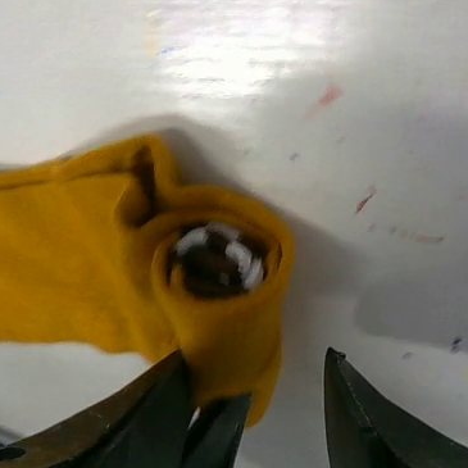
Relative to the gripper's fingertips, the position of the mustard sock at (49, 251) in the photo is higher.
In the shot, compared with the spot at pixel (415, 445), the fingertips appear higher.
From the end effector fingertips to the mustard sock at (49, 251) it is 0.09 m.
